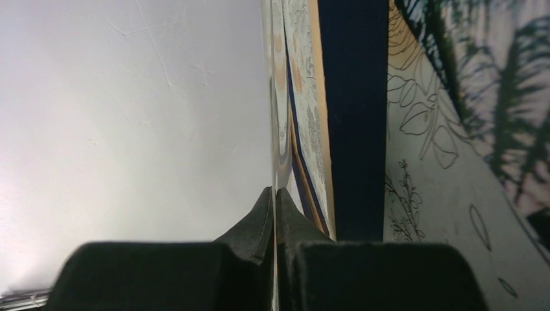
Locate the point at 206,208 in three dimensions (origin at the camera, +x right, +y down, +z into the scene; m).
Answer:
(-0.174, 0.123, 0.688)

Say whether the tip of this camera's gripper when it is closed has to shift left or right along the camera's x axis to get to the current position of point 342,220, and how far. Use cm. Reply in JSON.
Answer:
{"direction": "right", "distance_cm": 2.6}

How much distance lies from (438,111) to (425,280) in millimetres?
43

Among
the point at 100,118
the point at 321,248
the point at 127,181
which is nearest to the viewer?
the point at 321,248

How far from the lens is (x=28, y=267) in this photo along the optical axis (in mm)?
736

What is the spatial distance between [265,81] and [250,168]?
0.663 ft

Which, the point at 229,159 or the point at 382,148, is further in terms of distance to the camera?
the point at 229,159

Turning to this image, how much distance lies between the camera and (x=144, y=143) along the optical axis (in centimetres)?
57.0

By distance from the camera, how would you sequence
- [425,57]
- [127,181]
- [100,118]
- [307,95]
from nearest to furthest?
[425,57]
[307,95]
[100,118]
[127,181]

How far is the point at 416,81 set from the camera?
0.069 meters

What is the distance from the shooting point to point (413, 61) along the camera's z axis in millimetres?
68

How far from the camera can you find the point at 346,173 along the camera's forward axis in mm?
99

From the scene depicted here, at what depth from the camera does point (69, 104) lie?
51.0 centimetres

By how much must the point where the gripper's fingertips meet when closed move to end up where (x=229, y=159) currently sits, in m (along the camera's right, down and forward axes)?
(-0.103, -0.016, 0.462)

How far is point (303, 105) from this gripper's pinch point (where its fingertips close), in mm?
168

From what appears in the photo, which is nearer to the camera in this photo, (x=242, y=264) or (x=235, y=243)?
(x=242, y=264)

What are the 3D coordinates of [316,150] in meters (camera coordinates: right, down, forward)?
(0.036, -0.007, 0.258)

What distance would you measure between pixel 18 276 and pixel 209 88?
764mm

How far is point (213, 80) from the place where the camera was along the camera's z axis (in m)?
0.511

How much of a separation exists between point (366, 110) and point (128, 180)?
25.26 inches

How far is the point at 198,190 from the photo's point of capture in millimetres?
652

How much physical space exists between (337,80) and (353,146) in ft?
0.077

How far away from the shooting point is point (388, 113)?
89mm

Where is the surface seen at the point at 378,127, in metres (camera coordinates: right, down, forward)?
(0.033, -0.010, 0.091)

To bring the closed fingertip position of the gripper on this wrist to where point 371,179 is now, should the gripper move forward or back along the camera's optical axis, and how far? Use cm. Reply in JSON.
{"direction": "back", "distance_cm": 4.8}

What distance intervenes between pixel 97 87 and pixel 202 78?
0.188 metres

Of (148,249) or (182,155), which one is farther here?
(182,155)
